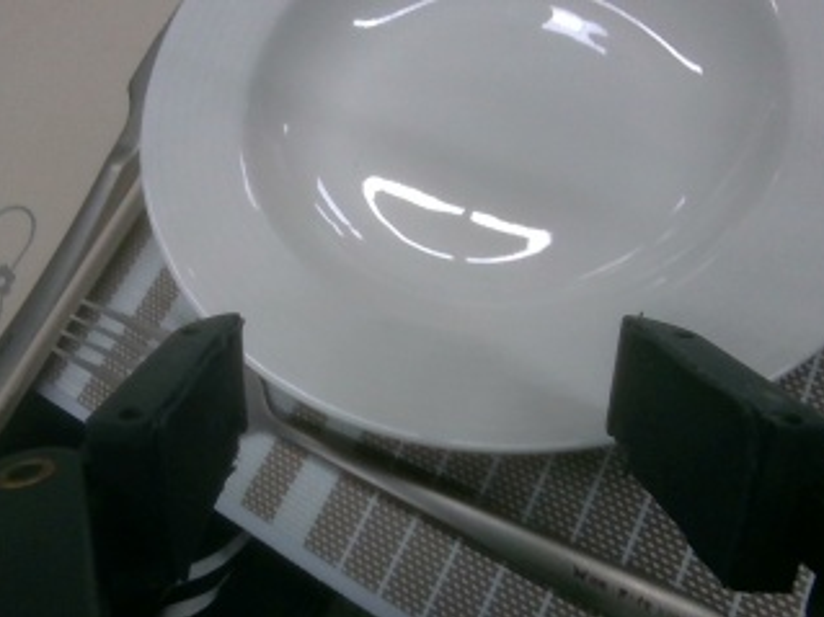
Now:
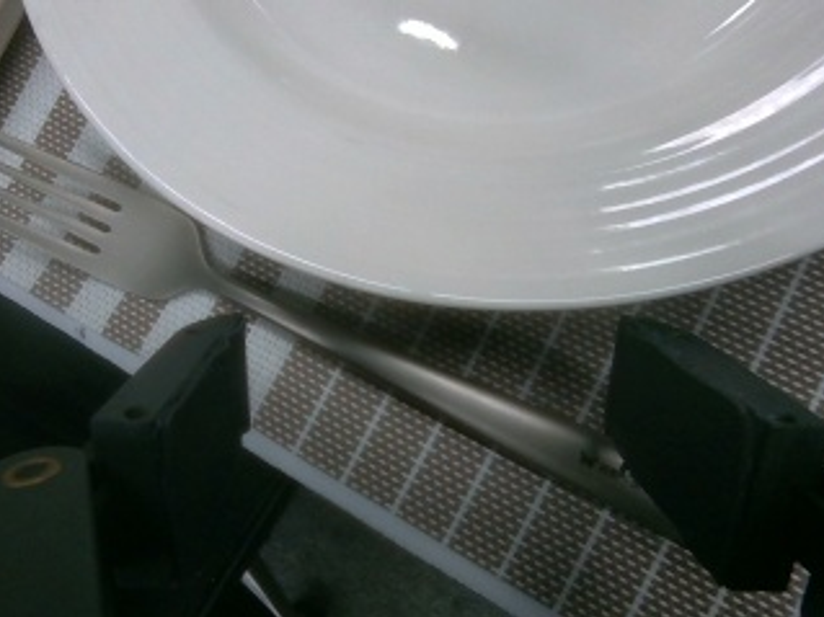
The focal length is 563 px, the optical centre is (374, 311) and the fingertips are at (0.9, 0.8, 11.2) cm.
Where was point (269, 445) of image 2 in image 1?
[318, 562]
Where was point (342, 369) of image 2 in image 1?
[378, 496]
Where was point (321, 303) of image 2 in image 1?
[360, 443]
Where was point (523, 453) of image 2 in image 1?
[524, 564]
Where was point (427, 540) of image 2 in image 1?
out of view
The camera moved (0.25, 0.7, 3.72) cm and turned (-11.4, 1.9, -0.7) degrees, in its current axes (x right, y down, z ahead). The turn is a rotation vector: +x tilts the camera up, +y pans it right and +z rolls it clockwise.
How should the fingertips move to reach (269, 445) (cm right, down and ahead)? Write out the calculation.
In image 1: (318, 562)
Lens distortion: small
With the camera's turn undone = (318, 562) rotated by (11.4, -1.9, 0.7) degrees = (301, 437)
Shift in x = 301 - 269 = 32 px
Pixels from centre = 301 - 374 = -73 px
Depth = (focal length · move right - pixels from centre · move ahead) / shift = (563 · 0.25 - (-73) · 3.72) / 32 = (140.75 - (-271.56)) / 32 = 412.31 / 32 = 12.9 cm
Right of the camera = (x - centre x) · depth / focal length = (269 - 374) · 12.9 / 563 = -2.4 cm
Down from the camera = (y - centre y) · depth / focal length = (445 - 311) · 12.9 / 563 = 3.1 cm
From the fingertips = (right, down, depth) - fingertips = (-2.4, 3.1, 12.9) - (0.9, 0.8, 11.2) = (-3.3, 2.3, 1.7) cm
Between the fingers? no
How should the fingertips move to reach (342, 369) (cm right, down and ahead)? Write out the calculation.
In image 1: (378, 496)
Lens distortion: small
With the camera's turn undone = (378, 496) rotated by (11.4, -1.9, 0.7) degrees = (358, 378)
Shift in x = 358 - 342 = 16 px
Pixels from centre = 358 - 374 = -16 px
Depth = (focal length · move right - pixels from centre · move ahead) / shift = (563 · 0.25 - (-16) · 3.72) / 16 = (140.75 - (-59.52)) / 16 = 200.27 / 16 = 12.5 cm
Right of the camera = (x - centre x) · depth / focal length = (342 - 374) · 12.5 / 563 = -0.7 cm
Down from the camera = (y - centre y) · depth / focal length = (369 - 311) · 12.5 / 563 = 1.3 cm
From the fingertips = (right, down, depth) - fingertips = (-0.7, 1.3, 12.5) - (0.9, 0.8, 11.2) = (-1.6, 0.5, 1.3) cm
Between the fingers? maybe
